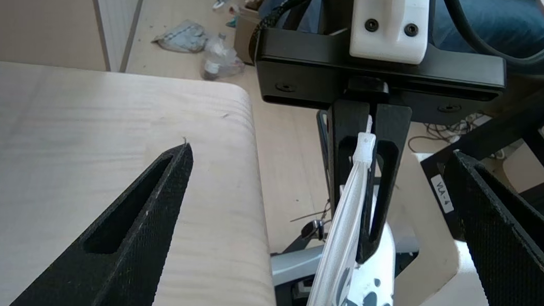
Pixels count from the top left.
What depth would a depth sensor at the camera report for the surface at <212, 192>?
~35.7 cm
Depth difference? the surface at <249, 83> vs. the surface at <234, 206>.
~131.0 cm
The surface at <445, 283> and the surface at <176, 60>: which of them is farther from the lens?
The surface at <176, 60>
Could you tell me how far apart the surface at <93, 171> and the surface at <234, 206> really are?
~14.5 cm
